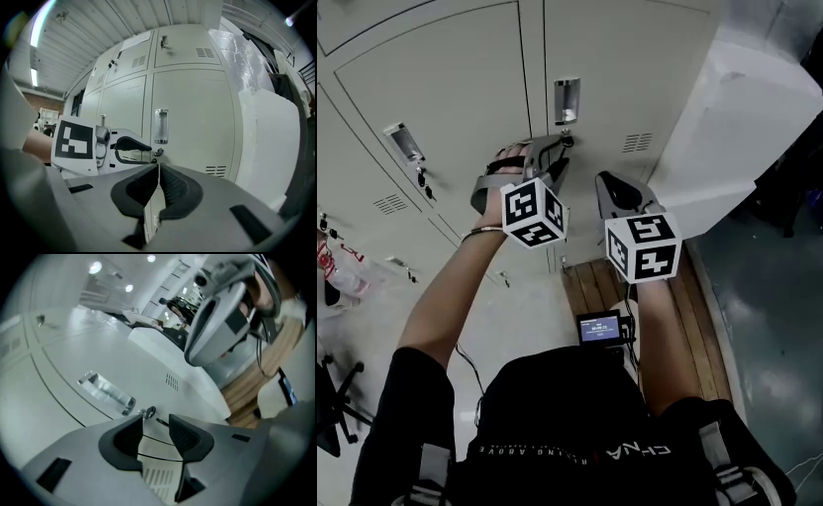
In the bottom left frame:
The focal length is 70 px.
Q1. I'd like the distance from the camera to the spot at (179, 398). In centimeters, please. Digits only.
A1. 24.8

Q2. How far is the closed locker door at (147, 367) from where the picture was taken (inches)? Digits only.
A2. 9.7

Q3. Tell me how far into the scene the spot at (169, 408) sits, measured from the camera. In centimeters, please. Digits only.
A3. 19.0

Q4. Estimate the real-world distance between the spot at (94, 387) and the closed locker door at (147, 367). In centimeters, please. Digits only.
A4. 16.8

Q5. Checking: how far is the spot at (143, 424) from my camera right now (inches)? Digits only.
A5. 4.9

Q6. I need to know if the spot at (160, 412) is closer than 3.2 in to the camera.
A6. No

